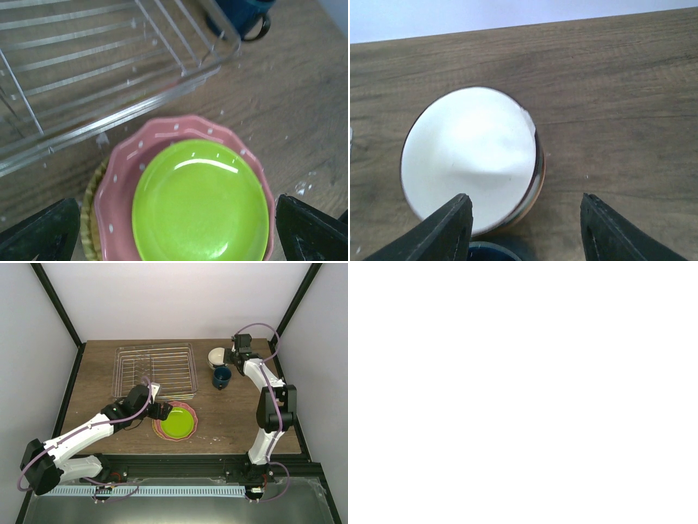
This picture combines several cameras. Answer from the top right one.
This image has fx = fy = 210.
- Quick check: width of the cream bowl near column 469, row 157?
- 113mm
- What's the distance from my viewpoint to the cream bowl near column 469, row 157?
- 168mm
